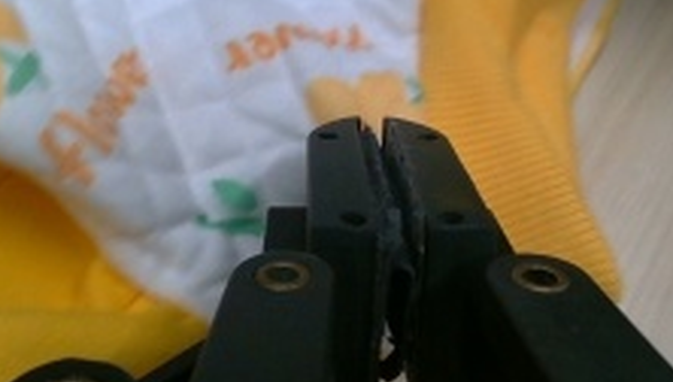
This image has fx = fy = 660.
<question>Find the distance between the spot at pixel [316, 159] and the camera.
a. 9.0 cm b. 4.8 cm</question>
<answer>a</answer>
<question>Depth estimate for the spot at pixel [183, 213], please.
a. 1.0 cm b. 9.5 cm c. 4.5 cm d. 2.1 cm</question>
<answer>b</answer>
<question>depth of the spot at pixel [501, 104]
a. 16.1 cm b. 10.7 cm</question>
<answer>b</answer>
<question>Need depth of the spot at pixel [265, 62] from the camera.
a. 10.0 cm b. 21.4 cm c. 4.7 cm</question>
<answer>a</answer>
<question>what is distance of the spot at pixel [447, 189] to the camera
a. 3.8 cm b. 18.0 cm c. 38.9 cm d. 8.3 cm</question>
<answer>d</answer>
